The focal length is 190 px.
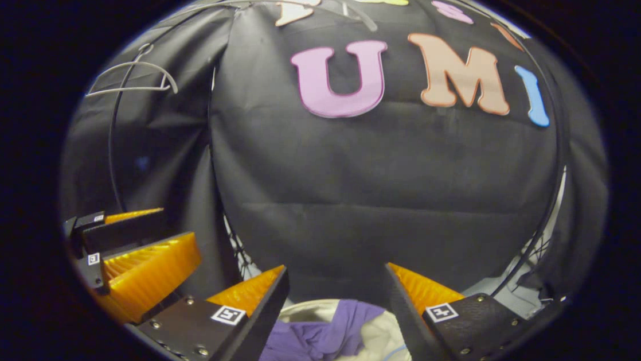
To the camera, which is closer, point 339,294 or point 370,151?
point 370,151

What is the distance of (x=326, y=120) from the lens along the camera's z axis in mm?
494

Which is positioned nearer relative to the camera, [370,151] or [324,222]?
[370,151]

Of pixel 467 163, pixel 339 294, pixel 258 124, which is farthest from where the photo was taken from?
pixel 339 294

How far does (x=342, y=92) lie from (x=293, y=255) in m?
0.646

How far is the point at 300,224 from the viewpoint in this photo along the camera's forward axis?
1.913 feet

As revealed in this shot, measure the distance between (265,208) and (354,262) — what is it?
1.224ft

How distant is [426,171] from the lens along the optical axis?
1.481ft

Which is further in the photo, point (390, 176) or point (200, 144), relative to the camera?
point (200, 144)

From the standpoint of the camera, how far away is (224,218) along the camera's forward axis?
67.2 cm

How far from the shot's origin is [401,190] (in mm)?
482

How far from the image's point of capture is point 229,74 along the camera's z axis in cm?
51.7

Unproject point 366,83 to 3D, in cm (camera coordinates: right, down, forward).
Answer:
(12.3, -31.7, 44.1)

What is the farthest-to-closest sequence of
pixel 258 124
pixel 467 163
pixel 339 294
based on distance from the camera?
1. pixel 339 294
2. pixel 258 124
3. pixel 467 163

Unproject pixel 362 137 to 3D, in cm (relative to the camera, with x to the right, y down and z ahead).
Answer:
(11.5, -13.7, 48.4)

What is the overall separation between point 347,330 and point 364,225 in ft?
1.262

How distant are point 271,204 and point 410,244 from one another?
0.481 m

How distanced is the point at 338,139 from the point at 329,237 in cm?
34.9

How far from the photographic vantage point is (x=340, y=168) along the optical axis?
0.517m

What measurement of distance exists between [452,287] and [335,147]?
825 mm

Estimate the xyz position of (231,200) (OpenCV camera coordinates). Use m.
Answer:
(-0.325, 0.075, 0.608)

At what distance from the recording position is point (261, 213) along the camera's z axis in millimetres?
596

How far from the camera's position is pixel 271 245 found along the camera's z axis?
63.6 cm
